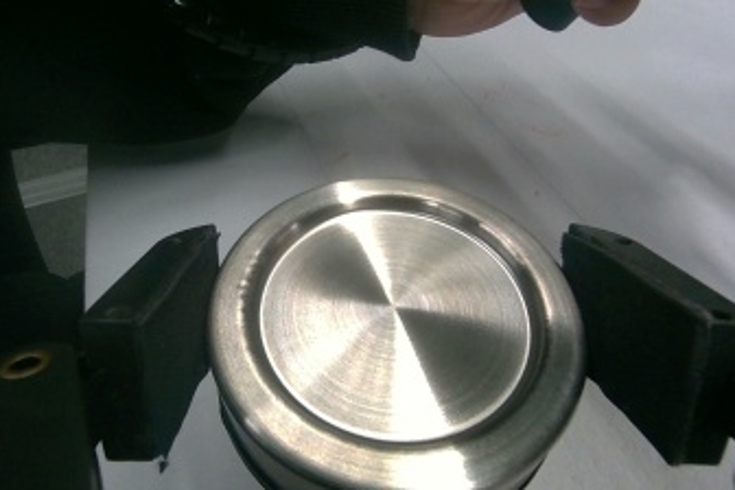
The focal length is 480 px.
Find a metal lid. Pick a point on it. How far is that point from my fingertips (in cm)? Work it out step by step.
Where the fingertips would meet: pixel (384, 254), depth ≈ 11.2 cm
Metal lid: pixel (397, 333), depth ≈ 7.5 cm
Ahead = object depth − fingertip depth = 7.5 − 11.2 = -3.7 cm
Right of the fingertips ≈ -0.1 cm
Down from the fingertips ≈ 1.0 cm
Distance = √(ahead² + right² + down²) = √((-3.7)² + (-0.1)² + 1.0²) = 3.8 cm
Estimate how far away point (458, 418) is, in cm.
6.7
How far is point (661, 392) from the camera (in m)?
0.069
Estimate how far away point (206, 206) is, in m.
0.212
